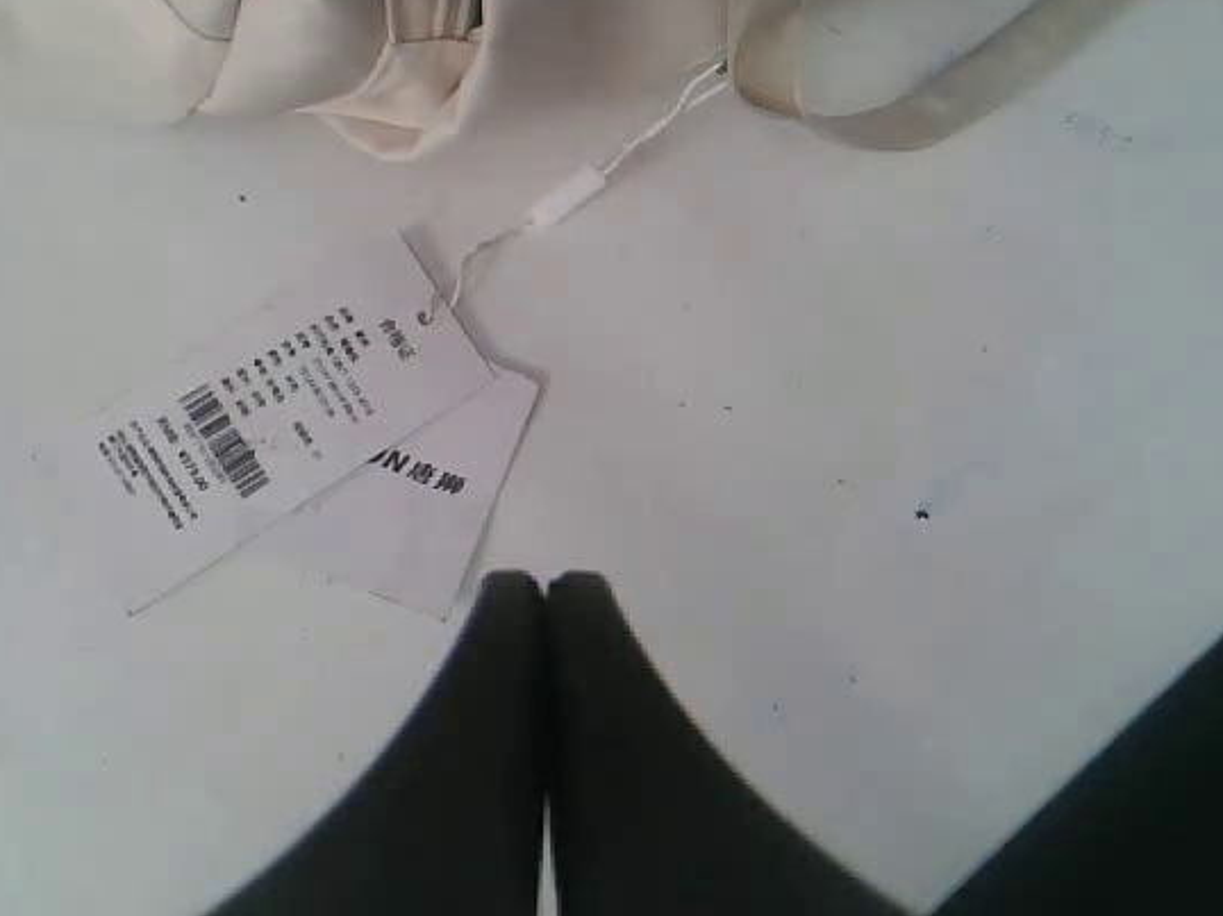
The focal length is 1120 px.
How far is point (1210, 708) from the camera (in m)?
0.296
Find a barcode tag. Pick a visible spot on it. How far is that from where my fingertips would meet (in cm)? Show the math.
Where the fingertips would meet: at (547, 655), depth ≈ 12.0 cm
Barcode tag: at (333, 371), depth ≈ 29.1 cm
Ahead = object depth - fingertip depth = 29.1 - 12.0 = 17.1 cm
Right of the fingertips ≈ -5.3 cm
Down from the fingertips ≈ -2.8 cm
Straight-line distance = √(ahead² + right² + down²) = √(17.1² + (-5.3)² + (-2.8)²) = 18.1 cm
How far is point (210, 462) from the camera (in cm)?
28.2
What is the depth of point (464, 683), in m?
0.091
